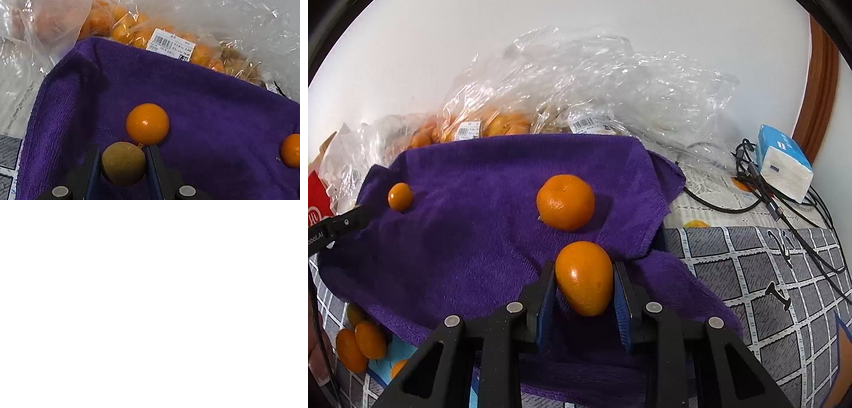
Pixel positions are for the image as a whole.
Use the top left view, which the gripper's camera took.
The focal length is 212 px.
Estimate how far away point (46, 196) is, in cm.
7.2
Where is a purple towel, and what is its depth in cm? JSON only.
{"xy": [212, 106], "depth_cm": 22.8}
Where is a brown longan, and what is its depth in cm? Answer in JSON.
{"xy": [123, 163], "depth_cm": 10.3}
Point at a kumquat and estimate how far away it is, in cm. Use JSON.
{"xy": [147, 124], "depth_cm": 15.5}
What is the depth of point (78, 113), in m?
0.14
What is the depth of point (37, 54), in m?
0.19
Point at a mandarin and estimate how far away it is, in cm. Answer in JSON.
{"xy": [295, 150], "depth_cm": 17.6}
